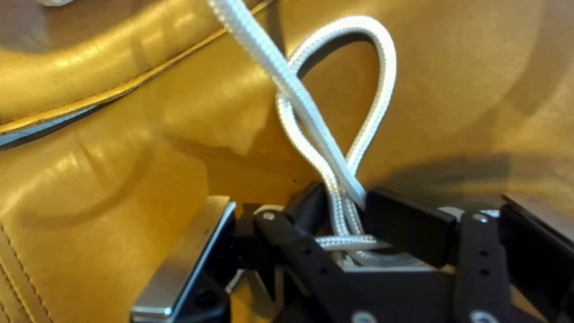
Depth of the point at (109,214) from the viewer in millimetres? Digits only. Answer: 173
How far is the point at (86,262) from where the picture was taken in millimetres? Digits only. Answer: 168
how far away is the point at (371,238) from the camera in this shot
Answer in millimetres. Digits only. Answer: 146
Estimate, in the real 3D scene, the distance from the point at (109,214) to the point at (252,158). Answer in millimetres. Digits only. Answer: 81
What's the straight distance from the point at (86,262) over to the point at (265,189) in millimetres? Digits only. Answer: 99
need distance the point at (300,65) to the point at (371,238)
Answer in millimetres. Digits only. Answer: 87
